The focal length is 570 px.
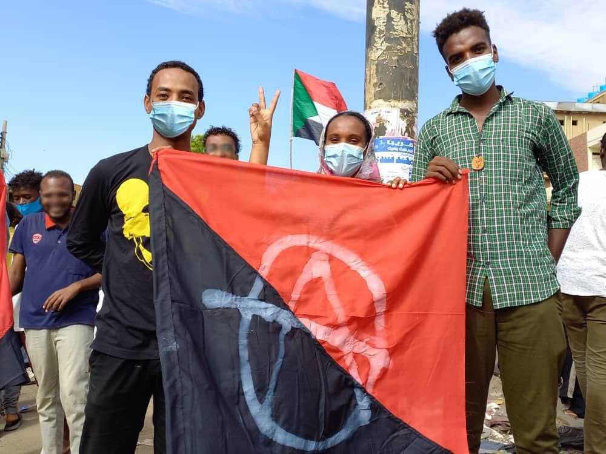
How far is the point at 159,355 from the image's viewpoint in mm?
2346

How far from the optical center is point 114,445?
239 cm

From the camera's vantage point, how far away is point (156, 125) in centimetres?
267

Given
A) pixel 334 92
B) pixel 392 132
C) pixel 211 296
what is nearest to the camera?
pixel 211 296

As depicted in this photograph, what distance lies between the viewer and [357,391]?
2.52 m

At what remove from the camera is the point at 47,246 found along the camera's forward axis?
3961mm

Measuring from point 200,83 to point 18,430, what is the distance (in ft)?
12.6

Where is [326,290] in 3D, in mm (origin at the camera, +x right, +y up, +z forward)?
(106, -288, 2611)

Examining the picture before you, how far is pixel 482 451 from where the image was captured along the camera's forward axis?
4.08m

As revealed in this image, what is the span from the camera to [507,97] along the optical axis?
2732mm

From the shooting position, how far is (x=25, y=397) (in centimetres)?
616

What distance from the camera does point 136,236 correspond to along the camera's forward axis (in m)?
2.46

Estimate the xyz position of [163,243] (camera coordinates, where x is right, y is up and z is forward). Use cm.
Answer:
(-58, -7, 238)

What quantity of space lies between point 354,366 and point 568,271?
224 centimetres

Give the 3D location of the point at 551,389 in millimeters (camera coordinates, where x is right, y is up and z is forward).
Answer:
(1090, -713, 2516)

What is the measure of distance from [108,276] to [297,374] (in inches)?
36.1

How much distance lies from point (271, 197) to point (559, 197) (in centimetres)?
138

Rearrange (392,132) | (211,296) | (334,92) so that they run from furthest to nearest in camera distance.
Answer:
(334,92) > (392,132) > (211,296)

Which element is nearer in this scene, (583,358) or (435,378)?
(435,378)

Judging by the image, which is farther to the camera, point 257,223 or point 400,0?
point 400,0

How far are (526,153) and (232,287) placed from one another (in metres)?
1.46

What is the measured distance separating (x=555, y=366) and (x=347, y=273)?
3.26 feet
